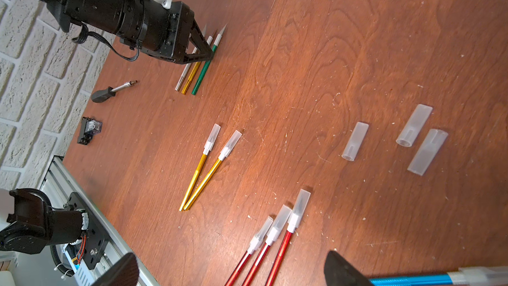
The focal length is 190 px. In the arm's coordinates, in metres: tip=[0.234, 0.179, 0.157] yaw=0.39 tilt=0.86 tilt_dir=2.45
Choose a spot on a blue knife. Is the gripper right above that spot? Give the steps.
Blue knife: pixel (412, 280)
Going straight down, the gripper lands at: (295, 234)
Error right in the image ≈ 0.096 m
Error up in the image ≈ -0.029 m
Image right, in the arm's axes = (cos(yaw), sin(yaw)) = (cos(0.39), sin(0.39)) = (0.925, 0.380)
Image up, in the arm's axes = (-sin(yaw), cos(yaw)) = (-0.380, 0.925)
Move = error right × image right + error up × image up = 0.096 × (0.925, 0.380) + (-0.029) × (-0.380, 0.925) = (0.100, 0.010) m
Goal = tip + move = (0.234, 0.179) + (0.100, 0.010) = (0.334, 0.189) m
Distance to move = √(0.100² + 0.010²) = 0.100 m
Lined up (within 0.02 m)? 0.100 ≥ 0.02, so no
